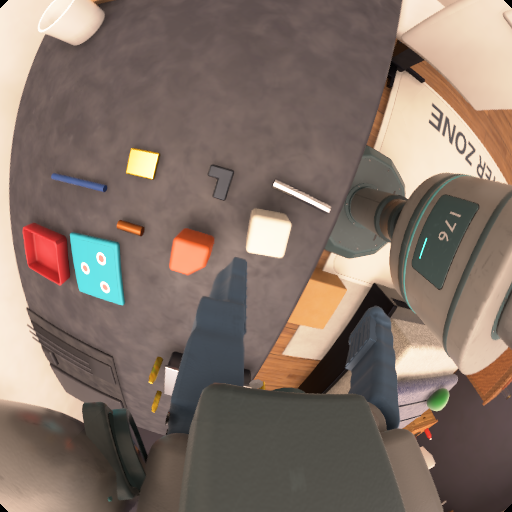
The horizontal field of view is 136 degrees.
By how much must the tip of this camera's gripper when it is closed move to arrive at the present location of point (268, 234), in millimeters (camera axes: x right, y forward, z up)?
(25, 107, 43)

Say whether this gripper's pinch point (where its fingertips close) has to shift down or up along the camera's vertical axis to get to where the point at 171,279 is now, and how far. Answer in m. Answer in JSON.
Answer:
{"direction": "down", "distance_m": 0.022}

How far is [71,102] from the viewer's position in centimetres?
20.1

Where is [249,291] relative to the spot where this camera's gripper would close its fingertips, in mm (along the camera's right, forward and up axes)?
(-1, 198, -41)

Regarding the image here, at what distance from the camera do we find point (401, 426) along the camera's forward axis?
1.10 meters

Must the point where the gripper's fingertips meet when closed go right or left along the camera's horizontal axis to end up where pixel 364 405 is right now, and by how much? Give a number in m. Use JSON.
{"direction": "right", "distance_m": 0.030}

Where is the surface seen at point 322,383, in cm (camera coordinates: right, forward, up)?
(46.5, 127.3, -89.2)

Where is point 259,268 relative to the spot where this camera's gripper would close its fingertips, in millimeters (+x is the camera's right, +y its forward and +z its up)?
(15, 181, -2)

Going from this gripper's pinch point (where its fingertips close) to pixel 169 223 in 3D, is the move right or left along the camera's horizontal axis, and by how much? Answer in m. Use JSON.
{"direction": "left", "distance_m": 0.118}

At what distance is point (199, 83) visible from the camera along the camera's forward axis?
21.9cm

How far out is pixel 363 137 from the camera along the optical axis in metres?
0.25

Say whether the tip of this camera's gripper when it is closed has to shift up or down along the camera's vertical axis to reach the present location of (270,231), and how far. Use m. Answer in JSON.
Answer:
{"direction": "up", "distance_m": 0.046}

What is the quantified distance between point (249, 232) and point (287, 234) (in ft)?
0.15

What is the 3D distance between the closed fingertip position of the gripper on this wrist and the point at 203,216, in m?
0.18

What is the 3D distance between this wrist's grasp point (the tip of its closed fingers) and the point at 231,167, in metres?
0.18

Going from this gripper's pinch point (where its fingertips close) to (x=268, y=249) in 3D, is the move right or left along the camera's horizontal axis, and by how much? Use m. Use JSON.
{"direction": "right", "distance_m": 0.025}

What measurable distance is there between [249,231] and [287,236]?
0.153 ft

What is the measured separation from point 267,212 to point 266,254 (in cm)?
5.5

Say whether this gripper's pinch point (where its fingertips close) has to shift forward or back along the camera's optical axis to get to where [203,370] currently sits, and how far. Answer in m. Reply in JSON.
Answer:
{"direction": "back", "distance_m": 0.093}

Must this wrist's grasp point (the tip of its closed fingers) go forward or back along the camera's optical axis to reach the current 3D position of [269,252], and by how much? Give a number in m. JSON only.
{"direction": "forward", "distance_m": 0.116}
